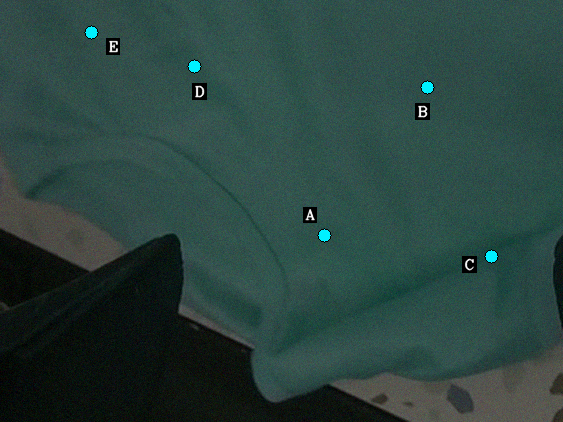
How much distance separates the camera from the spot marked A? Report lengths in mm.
310
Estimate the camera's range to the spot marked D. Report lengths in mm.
317
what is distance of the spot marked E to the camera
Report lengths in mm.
343
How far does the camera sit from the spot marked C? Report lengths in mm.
267
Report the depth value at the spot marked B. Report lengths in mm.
262
